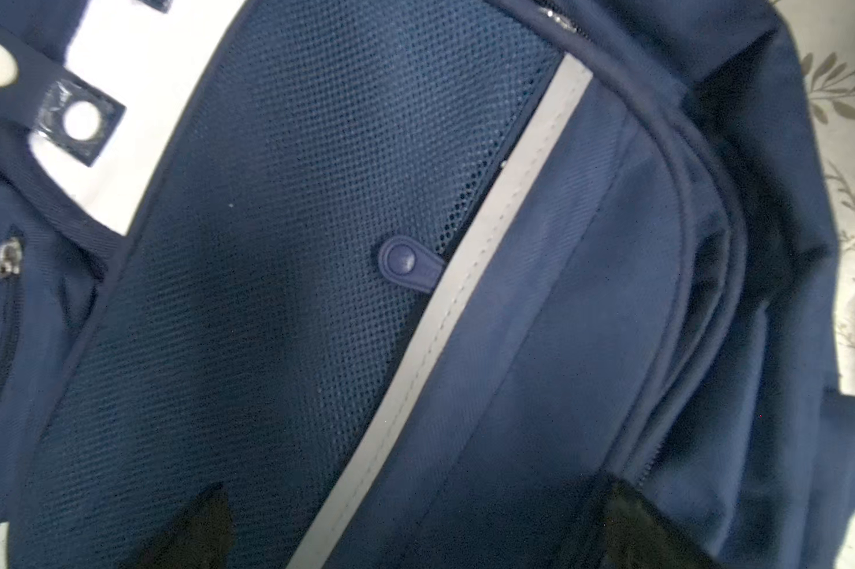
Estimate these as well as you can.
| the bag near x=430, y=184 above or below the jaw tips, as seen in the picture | above |
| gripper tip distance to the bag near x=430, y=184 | 74 millimetres |
